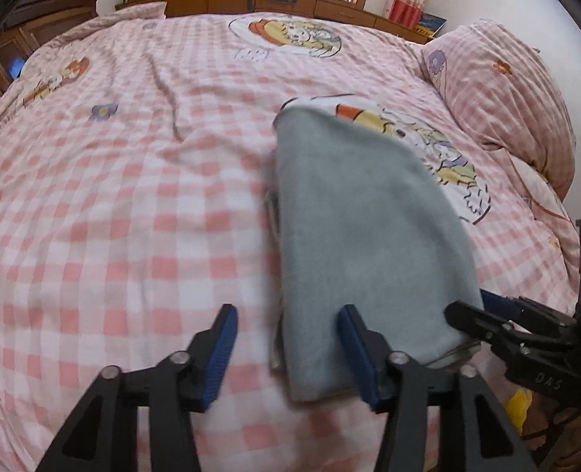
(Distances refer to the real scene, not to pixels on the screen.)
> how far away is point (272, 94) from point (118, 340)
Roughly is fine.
approx. 34 centimetres
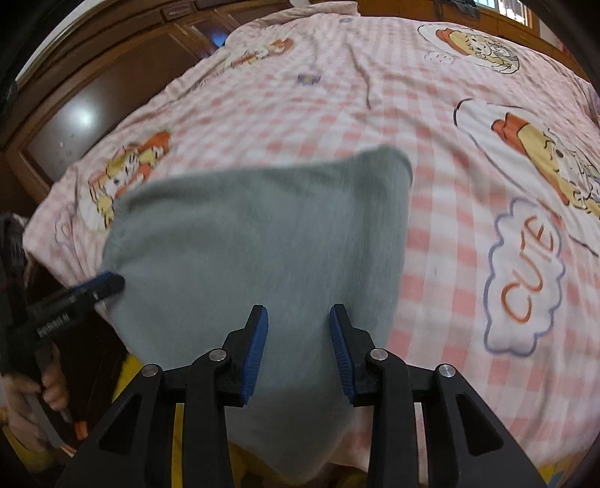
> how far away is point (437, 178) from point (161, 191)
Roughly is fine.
approx. 25 centimetres
